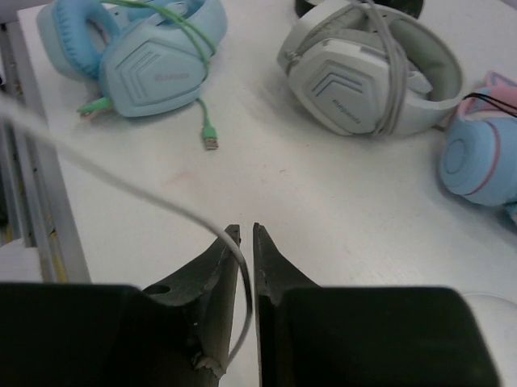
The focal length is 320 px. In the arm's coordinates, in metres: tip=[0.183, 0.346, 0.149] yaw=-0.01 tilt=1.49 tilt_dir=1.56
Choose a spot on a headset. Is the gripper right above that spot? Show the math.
Headset: at (333, 60)
Where the gripper would land: (247, 304)
Gap right in the image ≈ 0.071 m
Gap up in the image ≈ 0.193 m
Image right, in the arm's axes = (cos(yaw), sin(yaw)) = (cos(-0.01), sin(-0.01)) = (1.000, -0.010)
Image up, in the arm's axes = (-sin(yaw), cos(yaw)) = (0.010, 1.000)
Move = gap right × image right + gap up × image up = 0.071 × (1.000, -0.010) + 0.193 × (0.010, 1.000) = (0.073, 0.192) m
New position = tip + move = (0.183, 0.346) + (0.073, 0.192) = (0.256, 0.538) m
Distance to move = √(0.073² + 0.192²) = 0.205 m
Lined up (within 0.02 m)? 0.205 ≥ 0.02, so no
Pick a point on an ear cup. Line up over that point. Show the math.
Ear cup: at (478, 164)
Where the gripper would land: (247, 304)
Gap right in the image ≈ 0.191 m
Gap up in the image ≈ 0.104 m
Image right, in the arm's axes = (cos(yaw), sin(yaw)) = (cos(-0.01), sin(-0.01)) = (1.000, -0.010)
Image up, in the arm's axes = (-sin(yaw), cos(yaw)) = (0.010, 1.000)
Move = gap right × image right + gap up × image up = 0.191 × (1.000, -0.010) + 0.104 × (0.010, 1.000) = (0.192, 0.102) m
New position = tip + move = (0.183, 0.346) + (0.192, 0.102) = (0.375, 0.448) m
Distance to move = √(0.192² + 0.102²) = 0.217 m
Lined up before moving (within 0.02 m)? 0.217 ≥ 0.02, so no
